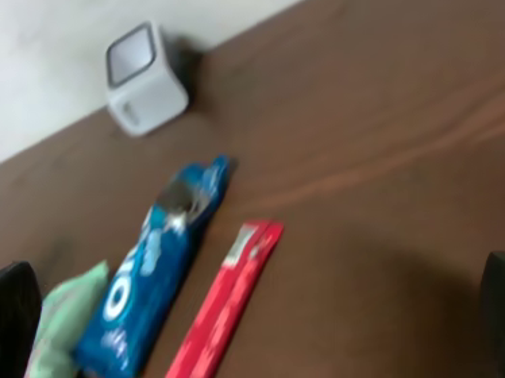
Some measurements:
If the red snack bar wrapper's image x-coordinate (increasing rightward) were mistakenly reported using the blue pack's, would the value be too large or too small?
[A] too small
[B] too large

[A] too small

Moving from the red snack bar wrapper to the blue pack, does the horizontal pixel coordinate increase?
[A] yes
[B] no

[B] no

